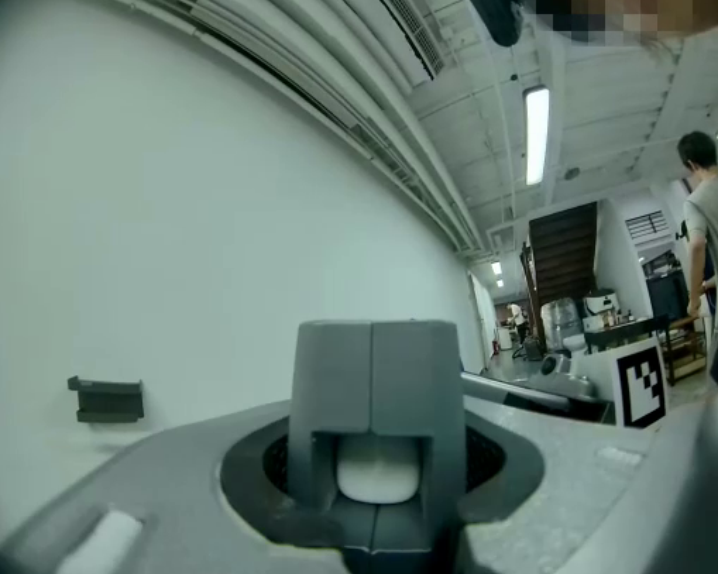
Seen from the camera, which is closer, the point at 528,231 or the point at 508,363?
the point at 528,231

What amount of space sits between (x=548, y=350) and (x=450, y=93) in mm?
4174

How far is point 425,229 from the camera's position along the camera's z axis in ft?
7.837

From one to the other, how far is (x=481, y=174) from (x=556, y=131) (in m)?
0.922

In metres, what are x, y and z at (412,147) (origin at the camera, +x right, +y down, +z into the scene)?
(0.462, -1.274, 1.693)

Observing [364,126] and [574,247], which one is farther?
[574,247]

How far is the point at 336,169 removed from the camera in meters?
1.272

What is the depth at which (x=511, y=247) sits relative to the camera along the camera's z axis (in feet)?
10.938

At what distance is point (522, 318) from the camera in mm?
4178

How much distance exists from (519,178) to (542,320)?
9.540 ft

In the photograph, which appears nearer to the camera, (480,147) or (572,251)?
(480,147)

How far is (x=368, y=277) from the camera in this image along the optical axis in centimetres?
127.2

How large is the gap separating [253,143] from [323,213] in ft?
1.572

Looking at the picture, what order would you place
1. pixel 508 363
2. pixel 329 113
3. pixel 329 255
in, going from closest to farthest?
pixel 329 255, pixel 329 113, pixel 508 363

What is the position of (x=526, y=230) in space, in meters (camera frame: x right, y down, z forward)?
(2.679, -0.925, 2.774)

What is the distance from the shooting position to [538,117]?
967 millimetres

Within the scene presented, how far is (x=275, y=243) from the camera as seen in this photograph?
82.6cm

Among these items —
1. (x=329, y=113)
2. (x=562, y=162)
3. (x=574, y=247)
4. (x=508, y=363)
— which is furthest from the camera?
(x=508, y=363)

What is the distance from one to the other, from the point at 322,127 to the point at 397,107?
0.511m

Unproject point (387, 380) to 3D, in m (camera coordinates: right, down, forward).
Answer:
(0.008, 0.029, 0.062)

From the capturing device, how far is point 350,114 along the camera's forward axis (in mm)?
1201

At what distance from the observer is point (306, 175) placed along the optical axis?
3.441 ft

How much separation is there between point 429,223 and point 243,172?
2354 millimetres
